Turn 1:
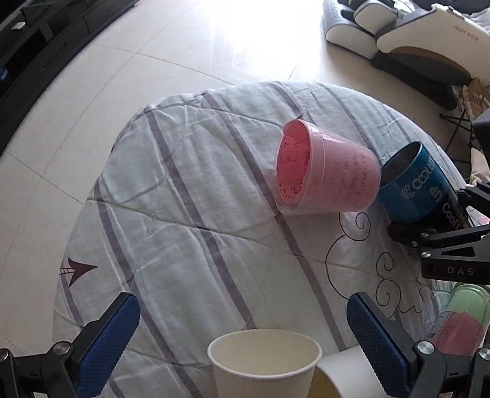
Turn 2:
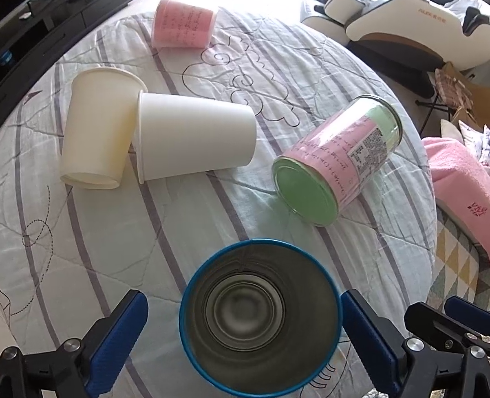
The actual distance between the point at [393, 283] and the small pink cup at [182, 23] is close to 0.35 m.
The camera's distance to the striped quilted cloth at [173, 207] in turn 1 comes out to 0.19 m.
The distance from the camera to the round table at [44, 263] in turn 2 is 0.16 m.
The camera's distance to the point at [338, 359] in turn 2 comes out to 0.18 m.
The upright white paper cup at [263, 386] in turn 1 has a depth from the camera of 0.11 m.
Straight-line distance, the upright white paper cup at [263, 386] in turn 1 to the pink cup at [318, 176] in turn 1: 0.13 m.
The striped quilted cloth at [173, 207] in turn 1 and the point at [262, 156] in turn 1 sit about 0.08 m from each other.
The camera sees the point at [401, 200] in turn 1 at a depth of 0.17 m.
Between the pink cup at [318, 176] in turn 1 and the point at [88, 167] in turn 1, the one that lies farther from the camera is the point at [88, 167] in turn 1.
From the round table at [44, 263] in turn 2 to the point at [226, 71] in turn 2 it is 0.27 m.
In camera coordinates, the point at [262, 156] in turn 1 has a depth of 0.21 m.
